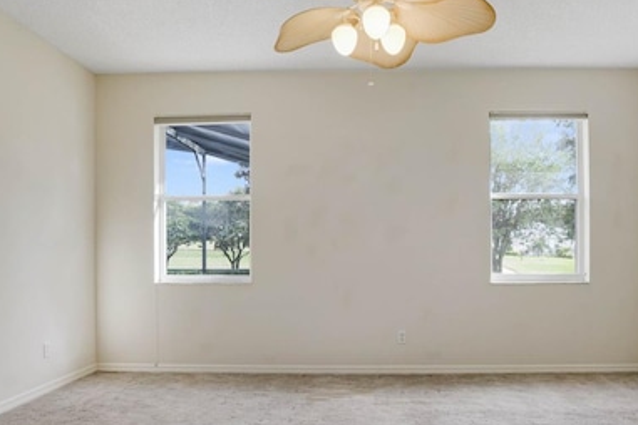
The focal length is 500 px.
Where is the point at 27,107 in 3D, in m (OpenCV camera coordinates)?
(-2.17, -0.77, 3.97)

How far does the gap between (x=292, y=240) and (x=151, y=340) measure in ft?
5.30

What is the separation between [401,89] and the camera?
4.60 meters

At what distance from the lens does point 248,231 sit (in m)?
4.73

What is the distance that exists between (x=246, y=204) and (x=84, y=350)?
195 cm

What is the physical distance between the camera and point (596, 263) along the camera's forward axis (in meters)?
4.33

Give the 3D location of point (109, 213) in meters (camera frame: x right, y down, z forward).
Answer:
(-1.94, 0.02, 4.81)

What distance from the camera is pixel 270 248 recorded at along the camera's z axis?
15.1 feet

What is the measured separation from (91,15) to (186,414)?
284 centimetres

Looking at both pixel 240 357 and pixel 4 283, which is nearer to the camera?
pixel 4 283

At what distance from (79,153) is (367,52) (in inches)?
116

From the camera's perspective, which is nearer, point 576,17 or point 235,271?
point 576,17

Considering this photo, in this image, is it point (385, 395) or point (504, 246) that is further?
point (504, 246)

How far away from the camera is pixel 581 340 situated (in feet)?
14.0

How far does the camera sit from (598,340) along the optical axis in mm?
4263

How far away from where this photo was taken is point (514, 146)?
180 inches

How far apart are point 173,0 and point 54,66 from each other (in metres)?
1.48

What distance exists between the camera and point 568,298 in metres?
4.32

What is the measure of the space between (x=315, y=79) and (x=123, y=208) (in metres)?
2.15

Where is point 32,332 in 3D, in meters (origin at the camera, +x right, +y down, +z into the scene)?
(-2.17, 0.92, 3.87)

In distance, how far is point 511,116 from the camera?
455cm
